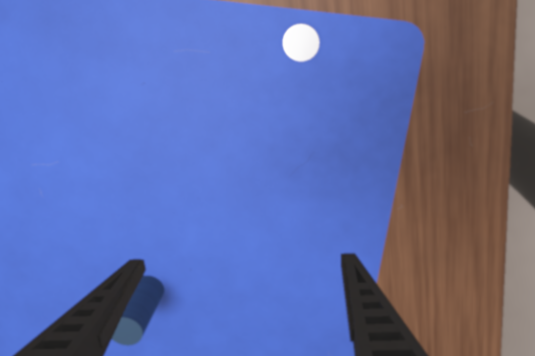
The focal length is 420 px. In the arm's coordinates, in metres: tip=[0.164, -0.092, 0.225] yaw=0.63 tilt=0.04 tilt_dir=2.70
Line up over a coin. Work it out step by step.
Coin: at (301, 42)
Spot straight below the gripper: (278, 122)
Error right in the image: about 0.017 m
Error up in the image: about 0.054 m
Image right, in the arm's axes = (cos(yaw), sin(yaw)) = (cos(0.63), sin(0.63)) = (0.808, 0.589)
Image up, in the arm's axes = (-sin(yaw), cos(yaw)) = (-0.589, 0.808)
Move = error right * image right + error up * image up = 0.017 * (0.808, 0.589) + 0.054 * (-0.589, 0.808) = (-0.018, 0.054) m
Target = tip + move = (0.164, -0.092) + (-0.018, 0.054) = (0.146, -0.038) m
Distance to move = sqrt((-0.018)^2 + 0.054^2) = 0.057 m
Lined up to begin with (within 0.02 m)? 0.057 >= 0.02, so no
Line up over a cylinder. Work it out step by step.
Cylinder: at (139, 311)
Spot straight below the gripper: (278, 122)
Error right in the image: about -0.106 m
Error up in the image: about -0.129 m
Image right, in the arm's axes = (cos(yaw), sin(yaw)) = (cos(0.63), sin(0.63)) = (0.808, 0.589)
Image up, in the arm's axes = (-sin(yaw), cos(yaw)) = (-0.589, 0.808)
Move = error right * image right + error up * image up = -0.106 * (0.808, 0.589) + (-0.129) * (-0.589, 0.808) = (-0.010, -0.167) m
Target = tip + move = (0.164, -0.092) + (-0.010, -0.167) = (0.154, -0.259) m
Distance to move = sqrt((-0.010)^2 + (-0.167)^2) = 0.167 m
Lined up to begin with (within 0.02 m)? 0.167 >= 0.02, so no
